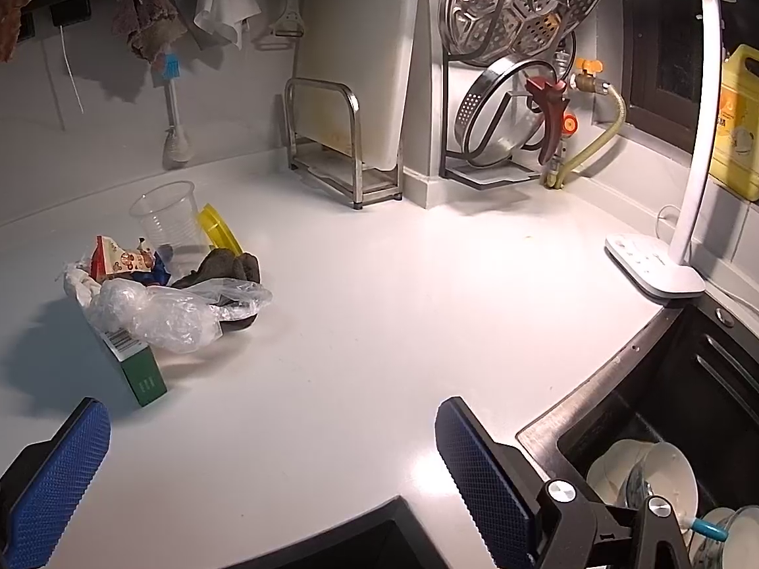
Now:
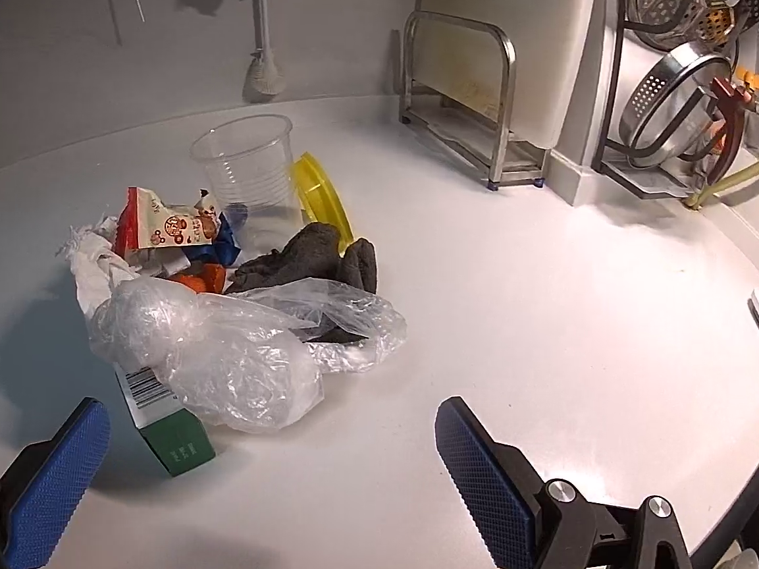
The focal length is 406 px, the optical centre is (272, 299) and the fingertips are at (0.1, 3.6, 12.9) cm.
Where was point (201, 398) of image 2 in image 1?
[153, 333]
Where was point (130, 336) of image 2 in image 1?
[114, 305]
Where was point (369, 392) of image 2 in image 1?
[260, 344]
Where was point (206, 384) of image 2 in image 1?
[155, 326]
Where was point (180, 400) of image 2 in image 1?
[143, 341]
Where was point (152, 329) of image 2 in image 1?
[125, 301]
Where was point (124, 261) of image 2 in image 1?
[98, 283]
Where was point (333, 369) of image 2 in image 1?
[225, 318]
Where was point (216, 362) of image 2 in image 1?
[159, 314]
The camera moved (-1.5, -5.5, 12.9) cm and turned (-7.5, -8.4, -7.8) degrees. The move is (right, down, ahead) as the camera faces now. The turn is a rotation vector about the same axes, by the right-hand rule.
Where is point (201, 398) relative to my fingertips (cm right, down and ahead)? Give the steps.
Match in image 1: (153, 333)
Lens distortion: small
Without the rotation = (153, 333) rotated by (7.5, 8.4, 7.8) degrees = (216, 268)
Shift in y = 268 - 398 = -130 px
Pixels from centre = 268 - 299 = -31 px
Depth = (focal length × move down - pixels from centre × move ahead) / shift = (406 × (-5.5) - (-31) × 12.9) / (-130) = (-2233 - (-399.9)) / (-130) = -1833.1 / (-130) = 14.1 cm
Right of the camera = (x - centre x) × depth / focal length = (201 - 272) × 14.1 / 406 = -2.5 cm
Down from the camera = (y - centre y) × depth / focal length = (398 - 299) × 14.1 / 406 = 3.4 cm
Offset = (right, down, depth) - fingertips = (-2.5, 3.4, 14.1) - (0.1, 3.6, 12.9) = (-2.6, -0.2, 1.2) cm
Between the fingers? maybe
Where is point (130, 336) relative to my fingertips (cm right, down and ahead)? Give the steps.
Match in image 1: (114, 305)
Lens distortion: small
Without the rotation = (114, 305) rotated by (7.5, 8.4, 7.8) degrees = (182, 236)
Shift in y = 236 - 336 = -100 px
Pixels from centre = 236 - 299 = -63 px
Depth = (focal length × move down - pixels from centre × move ahead) / shift = (406 × (-5.5) - (-63) × 12.9) / (-100) = (-2233 - (-812.7)) / (-100) = -1420.3 / (-100) = 14.2 cm
Right of the camera ≈ -5.2 cm
Down from the camera ≈ 1.3 cm
Offset = (right, down, depth) - fingertips = (-5.2, 1.3, 14.2) - (0.1, 3.6, 12.9) = (-5.3, -2.3, 1.3) cm
Between the fingers? no
